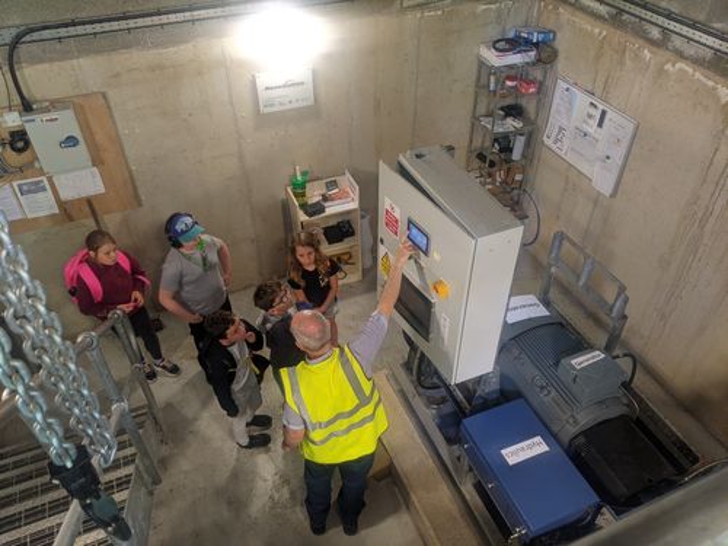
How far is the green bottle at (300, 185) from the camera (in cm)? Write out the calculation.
Edges: (300, 167), (296, 201)
Physical size: about 26.9 cm
Size in the image = sqrt((300 - 296)^2 + (201 - 167)^2) = 34 px
Focal length: about 550 px
Distance from the camera = focal length * physical size / size in the image = 550 * 26.9 / 34 = 435.1 cm
